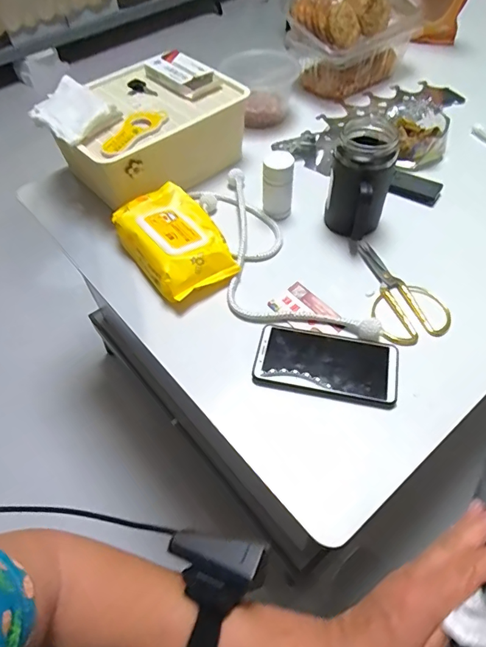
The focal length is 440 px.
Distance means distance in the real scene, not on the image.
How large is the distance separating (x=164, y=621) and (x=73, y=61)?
7.735 feet

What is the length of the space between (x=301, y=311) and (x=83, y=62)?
211.0cm

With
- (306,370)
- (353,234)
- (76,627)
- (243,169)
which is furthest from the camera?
(243,169)

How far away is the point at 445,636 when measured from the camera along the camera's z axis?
0.28 meters

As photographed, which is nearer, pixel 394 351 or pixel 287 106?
pixel 394 351

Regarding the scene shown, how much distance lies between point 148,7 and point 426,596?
8.122 feet

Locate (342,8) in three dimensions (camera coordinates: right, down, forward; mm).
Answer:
(163, -517, 717)

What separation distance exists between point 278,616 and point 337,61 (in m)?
0.78

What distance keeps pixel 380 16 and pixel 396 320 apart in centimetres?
57.6

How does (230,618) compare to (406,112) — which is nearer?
(230,618)

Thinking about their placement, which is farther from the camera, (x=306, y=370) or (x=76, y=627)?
(x=306, y=370)

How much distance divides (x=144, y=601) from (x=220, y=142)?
60.3 cm

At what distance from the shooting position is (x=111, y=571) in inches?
12.09

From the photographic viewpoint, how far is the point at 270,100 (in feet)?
2.45

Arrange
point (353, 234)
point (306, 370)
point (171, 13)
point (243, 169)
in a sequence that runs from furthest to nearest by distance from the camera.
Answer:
point (171, 13) → point (243, 169) → point (353, 234) → point (306, 370)

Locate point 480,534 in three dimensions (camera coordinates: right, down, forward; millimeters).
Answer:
(169, 150, 312)

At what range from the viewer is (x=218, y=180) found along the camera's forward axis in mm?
705

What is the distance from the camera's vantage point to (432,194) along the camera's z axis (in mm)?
641

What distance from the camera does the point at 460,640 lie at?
0.900 feet

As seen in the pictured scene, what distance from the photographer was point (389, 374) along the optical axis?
47.4 cm

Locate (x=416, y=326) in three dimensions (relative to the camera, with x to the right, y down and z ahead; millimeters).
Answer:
(206, 3, 519)

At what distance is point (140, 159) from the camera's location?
1.939 ft

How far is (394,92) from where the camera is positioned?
0.83 meters
